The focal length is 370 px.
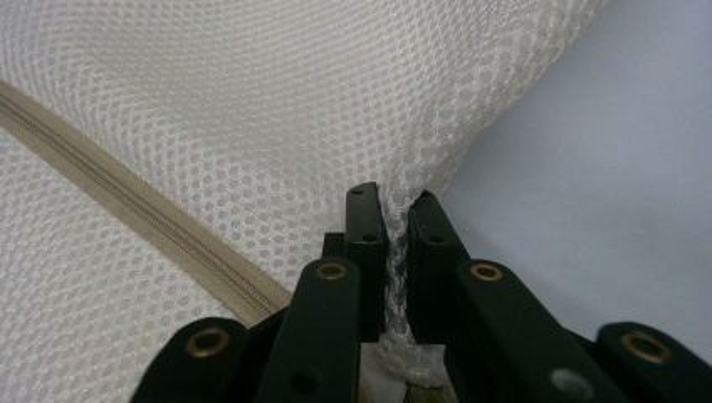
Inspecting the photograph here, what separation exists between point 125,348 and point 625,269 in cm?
17.0

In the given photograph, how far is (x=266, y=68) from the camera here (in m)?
0.175

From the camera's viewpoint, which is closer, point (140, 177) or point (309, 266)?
point (309, 266)

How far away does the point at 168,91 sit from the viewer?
17.2 cm

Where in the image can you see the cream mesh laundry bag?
(252, 109)

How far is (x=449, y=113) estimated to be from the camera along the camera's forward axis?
3.75 inches

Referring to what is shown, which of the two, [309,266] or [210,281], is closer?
[309,266]

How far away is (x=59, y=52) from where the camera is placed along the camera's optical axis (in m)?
0.179

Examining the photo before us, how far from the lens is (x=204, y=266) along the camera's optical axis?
12.1 cm

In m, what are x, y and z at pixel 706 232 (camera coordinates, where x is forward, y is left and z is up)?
(0.120, -0.116, -0.010)

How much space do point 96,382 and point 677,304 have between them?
0.195 m

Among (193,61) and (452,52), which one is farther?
(193,61)

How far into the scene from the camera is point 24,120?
17.6cm

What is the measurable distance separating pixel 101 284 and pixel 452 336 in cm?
12.4

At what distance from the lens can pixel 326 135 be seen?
0.486 feet

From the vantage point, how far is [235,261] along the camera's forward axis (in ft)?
0.387

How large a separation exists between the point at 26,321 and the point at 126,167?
68mm

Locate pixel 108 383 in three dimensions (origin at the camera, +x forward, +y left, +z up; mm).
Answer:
(115, 79, -58)
